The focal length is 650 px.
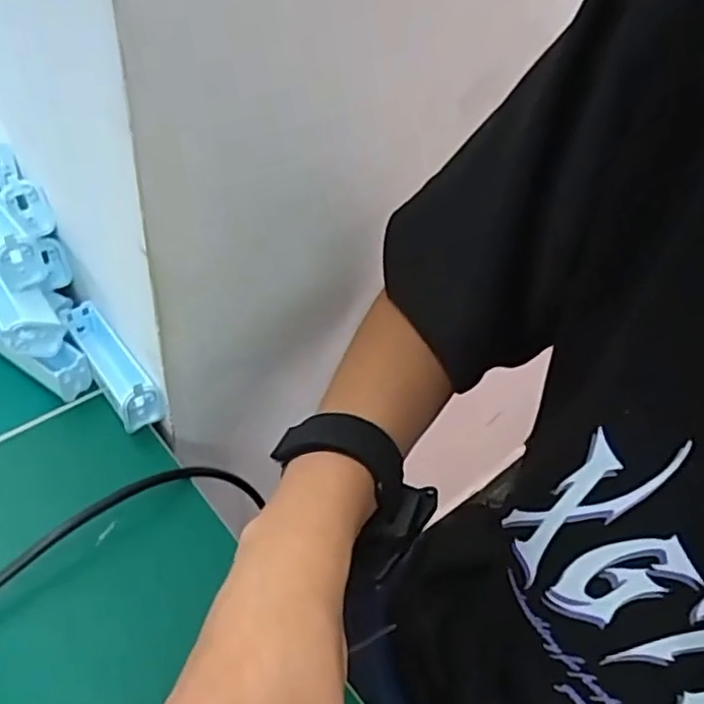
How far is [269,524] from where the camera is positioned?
0.283m

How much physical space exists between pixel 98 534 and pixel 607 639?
0.908 ft

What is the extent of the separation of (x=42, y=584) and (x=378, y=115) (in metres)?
0.327

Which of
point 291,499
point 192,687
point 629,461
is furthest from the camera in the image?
point 291,499

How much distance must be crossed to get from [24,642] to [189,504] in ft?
0.398

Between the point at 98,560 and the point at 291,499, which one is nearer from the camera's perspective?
the point at 291,499

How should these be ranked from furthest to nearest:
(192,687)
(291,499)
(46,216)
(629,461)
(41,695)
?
(46,216)
(41,695)
(291,499)
(629,461)
(192,687)

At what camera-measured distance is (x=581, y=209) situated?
0.870ft

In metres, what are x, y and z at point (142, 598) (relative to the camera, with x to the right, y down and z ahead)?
(-0.127, 0.150, 0.371)

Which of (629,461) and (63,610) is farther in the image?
(63,610)

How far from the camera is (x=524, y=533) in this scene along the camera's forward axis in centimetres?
31.9

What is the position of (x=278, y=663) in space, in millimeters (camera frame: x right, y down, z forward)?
(-28, 118, 235)

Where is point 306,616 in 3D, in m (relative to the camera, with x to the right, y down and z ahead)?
(-0.018, 0.103, 0.246)

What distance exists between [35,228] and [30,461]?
0.161 meters

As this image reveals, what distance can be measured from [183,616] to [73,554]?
76 mm

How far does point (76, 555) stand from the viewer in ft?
1.182

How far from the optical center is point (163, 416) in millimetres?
430

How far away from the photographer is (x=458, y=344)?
34.5 cm

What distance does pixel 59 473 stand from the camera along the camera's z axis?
422 mm

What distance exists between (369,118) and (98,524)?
280mm

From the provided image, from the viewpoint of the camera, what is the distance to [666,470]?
0.255 meters

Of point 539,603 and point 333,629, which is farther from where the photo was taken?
point 539,603

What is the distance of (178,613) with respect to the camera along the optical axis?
0.376 metres
